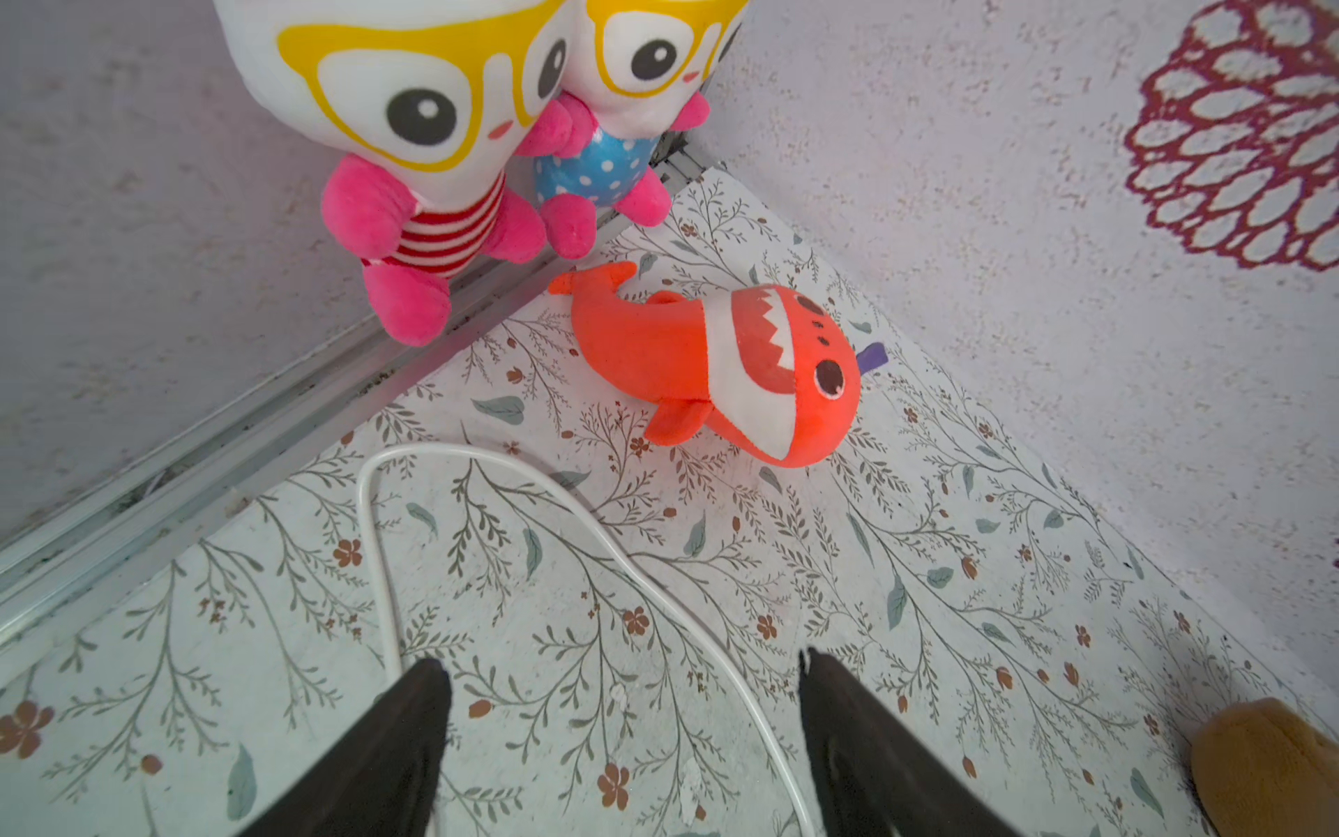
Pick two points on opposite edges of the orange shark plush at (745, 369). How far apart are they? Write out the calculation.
Actual size ≈ 18.0 cm
Edge pixels: (577, 340), (859, 390)
Size in the image = √((859 - 577)² + (390 - 340)²) = 286 px
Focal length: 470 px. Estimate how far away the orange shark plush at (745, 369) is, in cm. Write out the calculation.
Distance from the camera = focal length × actual size / size in the image = 470 × 18.0 / 286 = 29.6 cm
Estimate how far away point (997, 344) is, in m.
0.441
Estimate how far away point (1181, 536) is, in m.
0.448
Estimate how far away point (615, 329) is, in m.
0.298
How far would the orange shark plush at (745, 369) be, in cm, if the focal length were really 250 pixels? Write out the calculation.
Distance from the camera = focal length × actual size / size in the image = 250 × 18.0 / 286 = 15.7 cm
